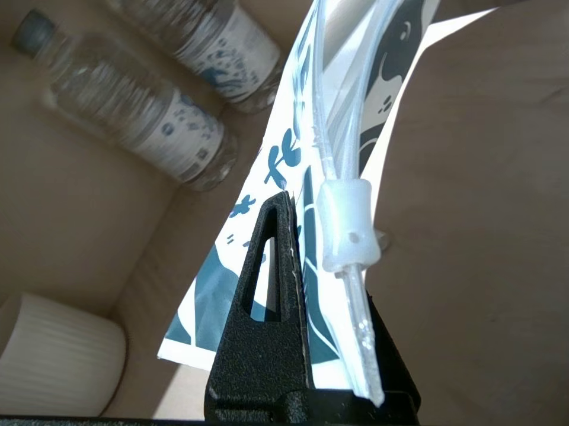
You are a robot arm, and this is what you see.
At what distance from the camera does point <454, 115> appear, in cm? about 22.9 centimeters
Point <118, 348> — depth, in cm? about 32.3 centimeters
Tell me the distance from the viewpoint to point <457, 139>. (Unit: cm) about 22.0 centimeters
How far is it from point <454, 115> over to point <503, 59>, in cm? about 4.0 centimeters
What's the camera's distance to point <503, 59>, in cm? about 22.5 centimeters
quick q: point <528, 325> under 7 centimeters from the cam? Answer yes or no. no
